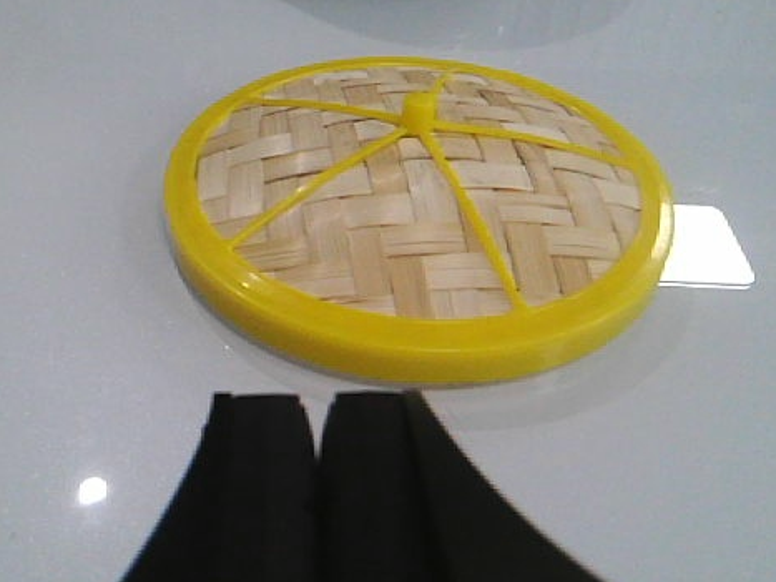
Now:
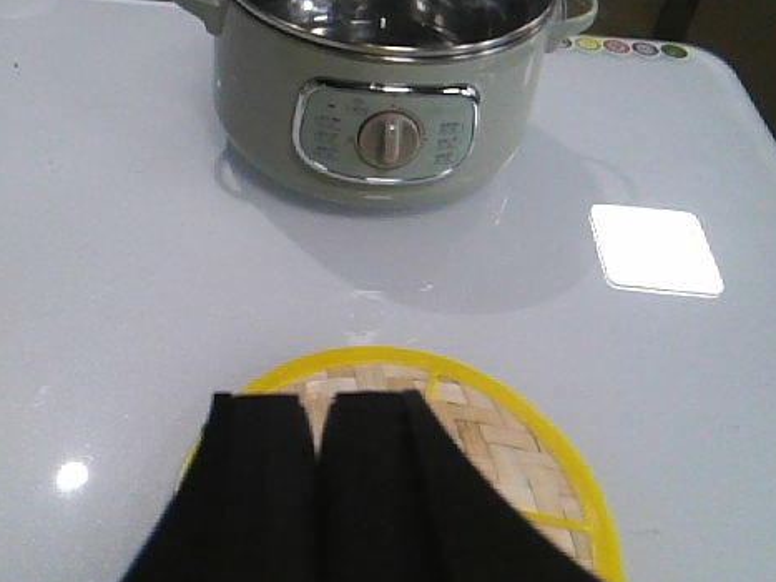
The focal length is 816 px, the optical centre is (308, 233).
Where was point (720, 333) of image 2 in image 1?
[762, 58]
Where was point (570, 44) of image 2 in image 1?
out of view
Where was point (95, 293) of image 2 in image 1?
[87, 45]
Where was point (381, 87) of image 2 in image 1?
out of view
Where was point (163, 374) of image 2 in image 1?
[160, 98]
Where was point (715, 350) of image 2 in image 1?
[759, 70]
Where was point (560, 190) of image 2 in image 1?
out of view
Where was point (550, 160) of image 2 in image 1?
out of view
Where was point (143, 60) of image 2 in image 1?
out of view
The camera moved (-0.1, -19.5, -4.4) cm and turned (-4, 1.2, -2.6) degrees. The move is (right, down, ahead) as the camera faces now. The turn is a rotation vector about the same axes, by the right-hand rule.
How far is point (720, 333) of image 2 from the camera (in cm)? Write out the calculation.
In image 1: (762, 58)
Lens distortion: small
Corrected for the turn = (762, 58) rotated by (4, -1.2, 2.6) degrees = (756, 21)
Disparity in y = 21 − 333 = -312 px
Pixels from centre = 21 − 233 = -212 px
Depth = (focal length × move down − pixels from centre × move ahead) / disparity = (816 × (-19.5) − (-212) × (-4.4)) / (-312) = (-15912 − 932.8) / (-312) = -16844.8 / (-312) = 54.0 cm
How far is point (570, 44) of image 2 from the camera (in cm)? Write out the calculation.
In image 1: out of view, so can't triangulate
Depth ≈ 81.1 cm
